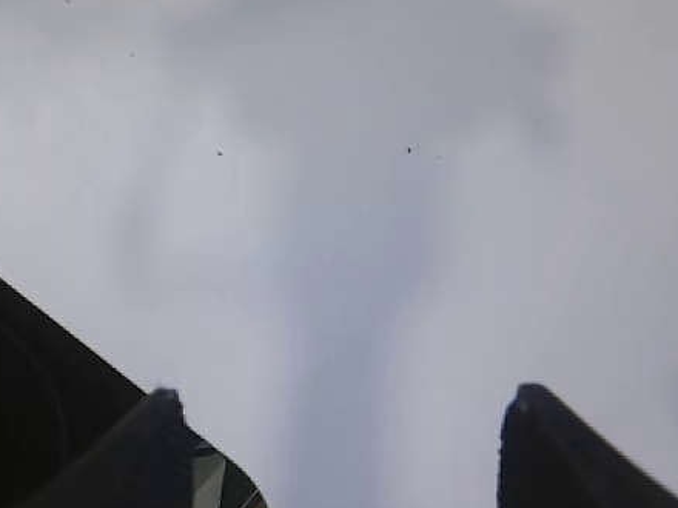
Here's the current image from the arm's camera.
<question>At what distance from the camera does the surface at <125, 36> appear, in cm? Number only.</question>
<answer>32.9</answer>
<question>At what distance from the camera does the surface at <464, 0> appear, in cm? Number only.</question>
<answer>32.7</answer>
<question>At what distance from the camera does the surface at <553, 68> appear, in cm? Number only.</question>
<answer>32.8</answer>
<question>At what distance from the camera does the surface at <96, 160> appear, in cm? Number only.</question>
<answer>33.2</answer>
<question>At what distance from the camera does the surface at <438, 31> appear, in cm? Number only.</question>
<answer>32.8</answer>
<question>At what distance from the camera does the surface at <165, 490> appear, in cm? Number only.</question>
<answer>10.2</answer>
